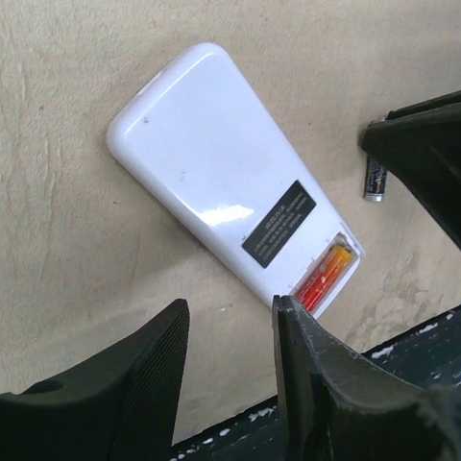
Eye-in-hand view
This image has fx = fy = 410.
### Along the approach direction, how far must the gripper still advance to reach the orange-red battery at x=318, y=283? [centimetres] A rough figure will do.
About 3 cm.

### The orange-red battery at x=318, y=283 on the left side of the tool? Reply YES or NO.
NO.

